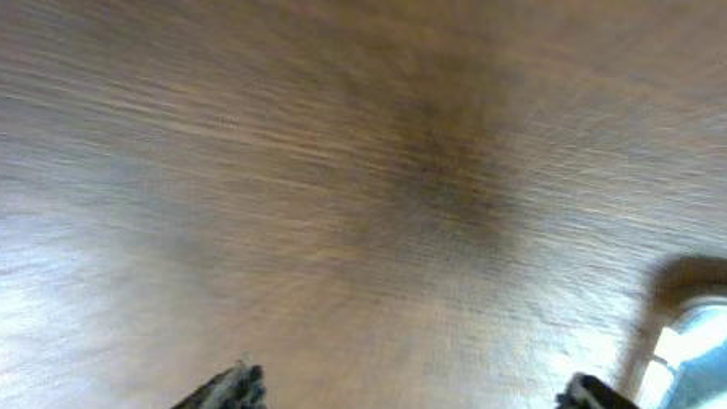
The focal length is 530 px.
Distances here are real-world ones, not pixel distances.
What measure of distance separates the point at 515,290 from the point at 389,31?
60 millimetres

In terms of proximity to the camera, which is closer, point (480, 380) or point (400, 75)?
point (400, 75)

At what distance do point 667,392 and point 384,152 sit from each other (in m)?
0.085

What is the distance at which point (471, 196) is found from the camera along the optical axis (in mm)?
105

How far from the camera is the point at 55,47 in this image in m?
0.099

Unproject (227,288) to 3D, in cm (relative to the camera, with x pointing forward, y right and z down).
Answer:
(11.7, -2.9, 1.8)

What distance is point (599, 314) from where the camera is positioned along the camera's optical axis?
0.114 metres

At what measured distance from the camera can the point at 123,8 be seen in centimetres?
9.6

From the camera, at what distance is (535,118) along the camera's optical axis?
0.322 ft

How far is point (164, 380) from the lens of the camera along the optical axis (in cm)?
12.8

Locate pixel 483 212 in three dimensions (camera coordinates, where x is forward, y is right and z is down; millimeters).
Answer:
(106, 25, 2)

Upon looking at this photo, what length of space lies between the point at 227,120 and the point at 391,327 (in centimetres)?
5.6

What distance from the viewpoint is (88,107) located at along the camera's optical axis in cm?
10.3

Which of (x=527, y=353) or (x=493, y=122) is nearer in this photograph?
(x=493, y=122)

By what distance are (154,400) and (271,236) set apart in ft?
0.177

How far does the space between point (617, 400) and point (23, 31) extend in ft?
0.385

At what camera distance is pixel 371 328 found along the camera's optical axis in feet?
0.390

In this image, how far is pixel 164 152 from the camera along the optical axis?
106mm

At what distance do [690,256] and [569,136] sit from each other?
0.133ft

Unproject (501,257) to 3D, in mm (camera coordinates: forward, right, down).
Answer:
(110, 30, 11)
